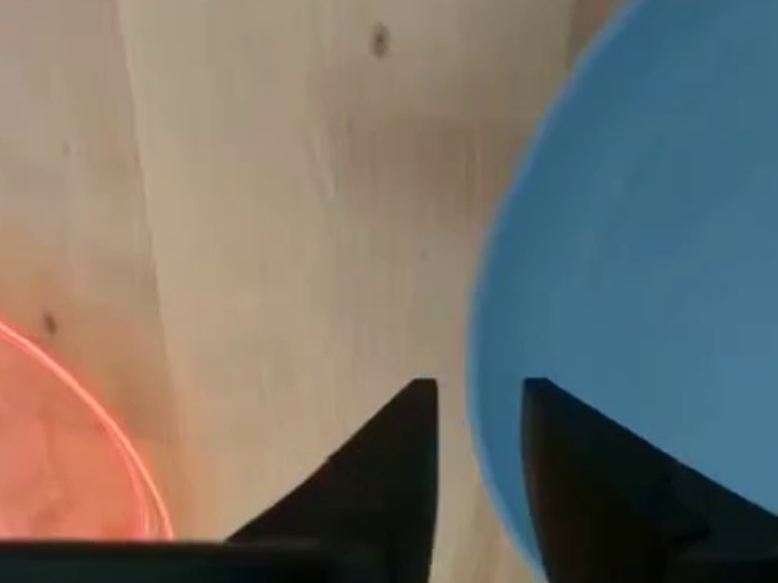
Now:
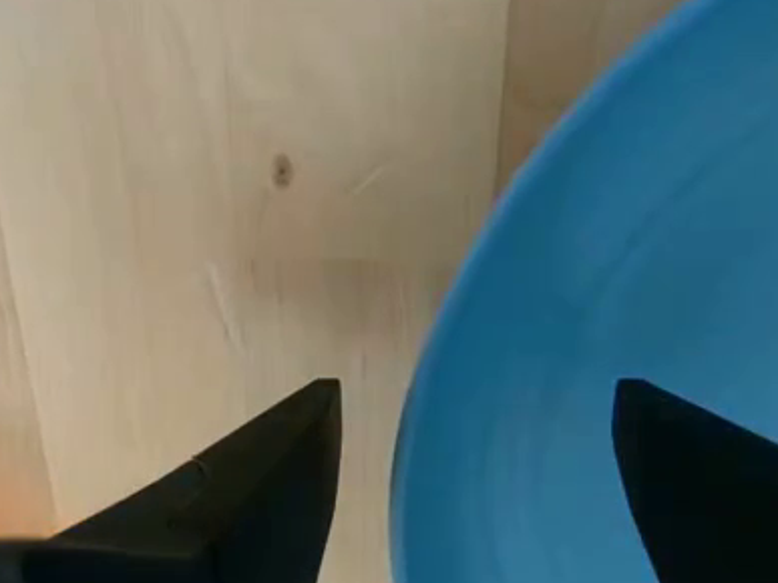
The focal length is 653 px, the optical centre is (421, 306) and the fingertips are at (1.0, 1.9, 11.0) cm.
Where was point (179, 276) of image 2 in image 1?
[284, 136]
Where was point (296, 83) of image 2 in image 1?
out of view
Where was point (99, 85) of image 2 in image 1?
out of view
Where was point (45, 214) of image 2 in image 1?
[171, 79]
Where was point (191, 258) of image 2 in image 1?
[296, 119]
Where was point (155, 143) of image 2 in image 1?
[271, 13]
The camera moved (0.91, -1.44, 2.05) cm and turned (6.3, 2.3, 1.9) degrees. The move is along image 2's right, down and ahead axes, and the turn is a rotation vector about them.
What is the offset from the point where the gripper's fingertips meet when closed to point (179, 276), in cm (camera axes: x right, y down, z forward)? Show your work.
Same point in image 1: (284, 136)
Lens distortion: small
With the camera's turn undone = (284, 136) rotated by (-6.3, -2.3, -1.9) degrees = (255, 215)
Parallax in x = 255 − 179 = 76 px
Pixels from centre = 255 − 421 = -166 px
Depth = (focal length × move right − pixels from centre × move ahead) ÷ parallax = (653 × 0.91 − (-166) × 2.05) ÷ 76 = (594.23 − (-340.3)) ÷ 76 = 934.53 ÷ 76 = 12.3 cm
Right of the camera = (x − centre x) × depth ÷ focal length = (179 − 421) × 12.3 ÷ 653 = -4.6 cm
Down from the camera = (y − centre y) × depth ÷ focal length = (276 − 306) × 12.3 ÷ 653 = -0.6 cm
Offset = (right, down, depth) − fingertips = (-4.6, -0.6, 12.3) − (1.0, 1.9, 11.0) = (-5.6, -2.5, 1.3) cm
Is that point where the fingertips would close? no
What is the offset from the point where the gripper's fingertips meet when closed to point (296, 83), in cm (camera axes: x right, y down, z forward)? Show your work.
Same point in image 1: out of view, so can't triangulate
Estimated depth ≈ 10.7 cm
Right of the camera = (x − centre x) × depth ÷ focal length = (296 − 421) × 10.7 ÷ 653 = -2.0 cm
Down from the camera = (y − centre y) × depth ÷ focal length = (83 − 306) × 10.7 ÷ 653 = -3.7 cm
Offset = (right, down, depth) − fingertips = (-2.0, -3.7, 10.7) − (1.0, 1.9, 11.0) = (-3.0, -5.6, -0.3) cm
Is that point where the fingertips would close? no
